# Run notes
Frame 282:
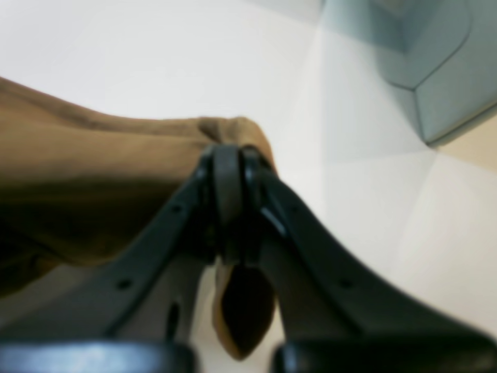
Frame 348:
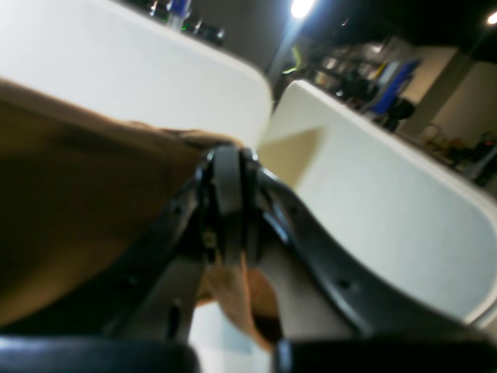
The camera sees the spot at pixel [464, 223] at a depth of 267 mm.
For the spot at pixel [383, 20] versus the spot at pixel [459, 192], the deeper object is the spot at pixel [383, 20].
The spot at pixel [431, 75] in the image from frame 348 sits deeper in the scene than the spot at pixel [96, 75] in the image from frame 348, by 4287 mm.
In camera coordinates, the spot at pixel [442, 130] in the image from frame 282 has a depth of 365 mm.
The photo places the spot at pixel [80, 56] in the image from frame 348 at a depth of 364 mm.
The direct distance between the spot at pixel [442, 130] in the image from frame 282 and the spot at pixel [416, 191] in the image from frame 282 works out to 87 mm.
